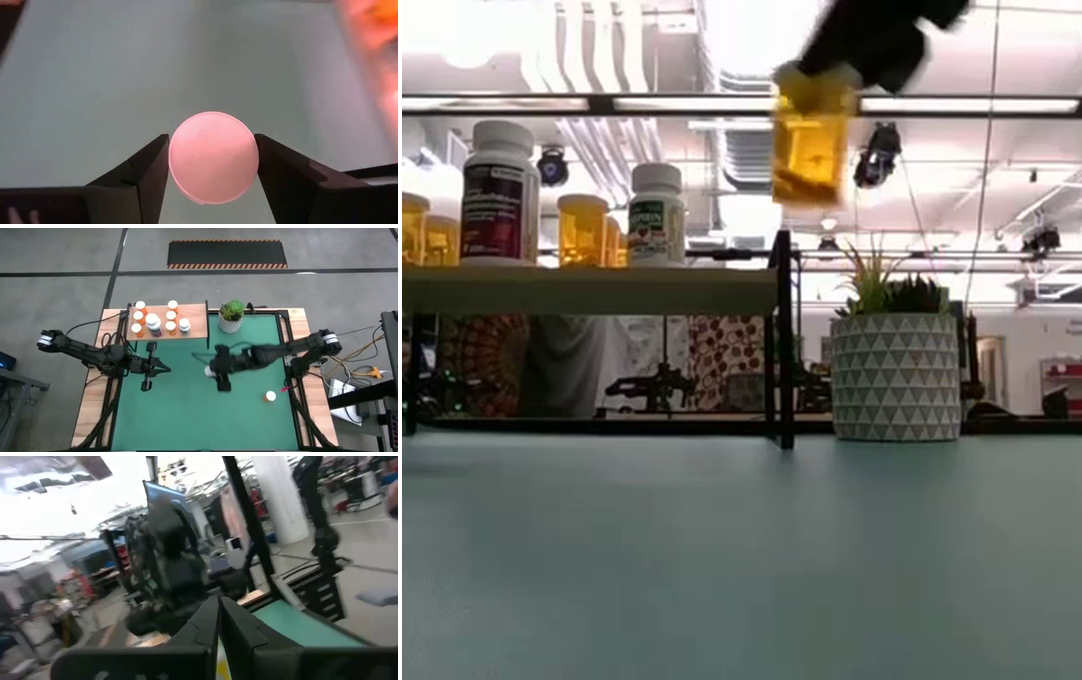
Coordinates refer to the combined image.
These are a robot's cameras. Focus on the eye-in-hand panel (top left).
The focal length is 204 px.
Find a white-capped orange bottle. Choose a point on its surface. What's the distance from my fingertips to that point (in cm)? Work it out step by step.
Where the fingertips would meet: pixel (217, 146), depth ≈ 10.9 cm
White-capped orange bottle: pixel (213, 165), depth ≈ 9.7 cm
Ahead = object depth - fingertip depth = 9.7 - 10.9 = -1.2 cm
Right of the fingertips ≈ -0.3 cm
Down from the fingertips ≈ 0.7 cm
Distance = sqrt(ahead^2 + right^2 + down^2) = sqrt((-1.2)^2 + (-0.3)^2 + 0.7^2) = 1.4 cm
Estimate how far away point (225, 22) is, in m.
0.399
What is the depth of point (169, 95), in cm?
32.8
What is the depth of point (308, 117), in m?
0.336
